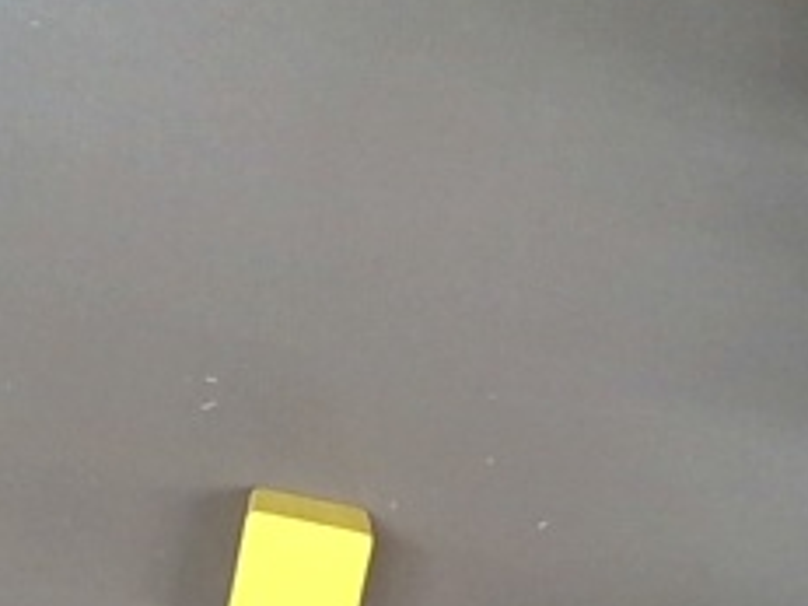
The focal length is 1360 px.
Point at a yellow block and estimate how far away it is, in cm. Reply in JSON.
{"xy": [302, 555], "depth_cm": 52.1}
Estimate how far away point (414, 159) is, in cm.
54.5
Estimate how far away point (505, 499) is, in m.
0.56
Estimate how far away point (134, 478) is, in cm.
56.6
